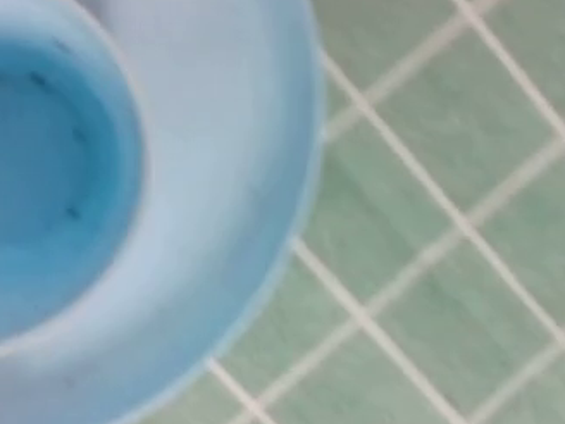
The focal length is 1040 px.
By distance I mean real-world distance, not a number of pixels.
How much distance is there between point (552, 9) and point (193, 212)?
0.128 metres

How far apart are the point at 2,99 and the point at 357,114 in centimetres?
10.1

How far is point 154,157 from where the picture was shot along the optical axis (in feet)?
1.013

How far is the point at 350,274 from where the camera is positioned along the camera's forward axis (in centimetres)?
31.9

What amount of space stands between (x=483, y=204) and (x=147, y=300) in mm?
108

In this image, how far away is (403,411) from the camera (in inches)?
12.68

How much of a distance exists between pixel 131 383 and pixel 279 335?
0.154 feet

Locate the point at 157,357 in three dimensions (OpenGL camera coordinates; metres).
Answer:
(-0.036, -0.042, -0.301)

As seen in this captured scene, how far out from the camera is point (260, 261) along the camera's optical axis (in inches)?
12.01

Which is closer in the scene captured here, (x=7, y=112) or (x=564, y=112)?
(x=7, y=112)

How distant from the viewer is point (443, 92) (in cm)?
32.2

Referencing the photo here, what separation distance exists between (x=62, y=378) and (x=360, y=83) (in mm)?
123

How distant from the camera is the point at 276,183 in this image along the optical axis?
12.17 inches

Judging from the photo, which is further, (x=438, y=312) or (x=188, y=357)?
(x=438, y=312)

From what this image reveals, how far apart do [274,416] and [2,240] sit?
95 mm

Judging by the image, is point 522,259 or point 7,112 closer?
point 7,112

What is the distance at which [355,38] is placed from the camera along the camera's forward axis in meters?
0.319

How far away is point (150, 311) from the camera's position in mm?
306

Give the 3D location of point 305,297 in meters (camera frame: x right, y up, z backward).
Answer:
(0.007, -0.026, -0.317)

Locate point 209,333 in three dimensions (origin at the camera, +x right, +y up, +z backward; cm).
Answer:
(-2.1, -3.5, -30.0)

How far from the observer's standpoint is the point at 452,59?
322mm
